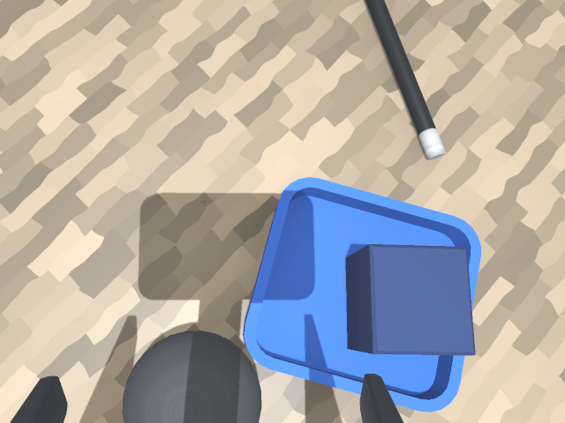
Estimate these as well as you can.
Is the ball at (192, 382) less than 120 mm from the gripper's fingertips? Write 1 for yes and 0 for no.
1
How far am I from the pen at (406, 79), measured at the fingertips?
209 mm from the fingertips.
What's the sideways correction so the jaws line up with the block at (410, 300)?
Close to 72 mm right.
Teleop check — nudging the hand 40 mm forward, would it still be short of the block at (410, 300)? Write 1 for yes and 0 for no.
1
